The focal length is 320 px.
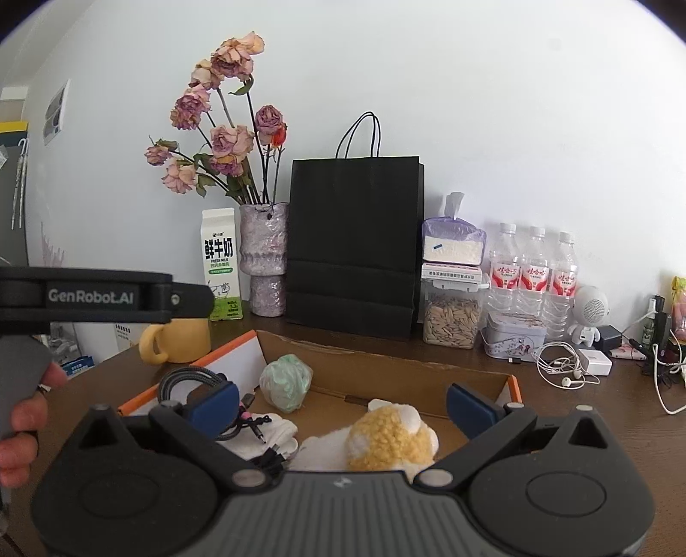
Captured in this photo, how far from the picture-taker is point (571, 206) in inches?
19.38

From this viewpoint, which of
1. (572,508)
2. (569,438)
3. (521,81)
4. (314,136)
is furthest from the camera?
(314,136)

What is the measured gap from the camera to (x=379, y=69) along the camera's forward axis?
539mm

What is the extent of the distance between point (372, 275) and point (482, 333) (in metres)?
0.233

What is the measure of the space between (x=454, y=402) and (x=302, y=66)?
78.3 centimetres

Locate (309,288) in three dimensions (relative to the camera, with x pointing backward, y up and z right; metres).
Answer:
(-0.622, 0.042, -0.068)

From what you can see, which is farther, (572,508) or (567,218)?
(567,218)

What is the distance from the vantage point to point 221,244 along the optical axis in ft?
1.979

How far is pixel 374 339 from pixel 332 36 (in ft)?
2.288

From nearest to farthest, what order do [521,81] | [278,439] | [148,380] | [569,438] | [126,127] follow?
1. [569,438]
2. [278,439]
3. [148,380]
4. [521,81]
5. [126,127]

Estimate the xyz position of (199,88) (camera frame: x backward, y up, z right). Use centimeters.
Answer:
(-42.4, 39.5, -25.9)

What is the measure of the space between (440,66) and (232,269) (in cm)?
61.4

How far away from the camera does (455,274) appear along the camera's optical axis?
476mm

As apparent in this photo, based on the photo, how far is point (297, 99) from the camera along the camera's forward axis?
61.7cm

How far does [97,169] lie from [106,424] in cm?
143.1

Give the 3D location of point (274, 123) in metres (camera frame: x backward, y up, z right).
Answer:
(-0.471, 0.320, -0.121)

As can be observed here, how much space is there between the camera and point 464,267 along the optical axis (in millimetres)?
488

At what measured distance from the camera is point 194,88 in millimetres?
423

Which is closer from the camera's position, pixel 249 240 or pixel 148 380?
pixel 148 380

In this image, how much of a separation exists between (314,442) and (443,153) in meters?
0.570

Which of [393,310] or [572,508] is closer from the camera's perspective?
[572,508]

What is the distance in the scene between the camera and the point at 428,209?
60.1 cm

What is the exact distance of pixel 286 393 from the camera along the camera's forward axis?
34.6 centimetres
